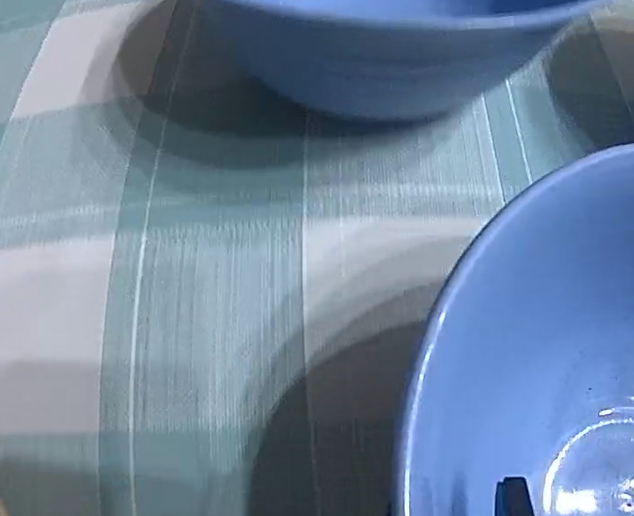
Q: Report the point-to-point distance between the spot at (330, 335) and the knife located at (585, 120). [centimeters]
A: not in frame
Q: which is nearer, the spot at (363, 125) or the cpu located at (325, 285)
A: not visible
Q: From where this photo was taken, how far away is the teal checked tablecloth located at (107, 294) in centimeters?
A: 19.6 centimetres
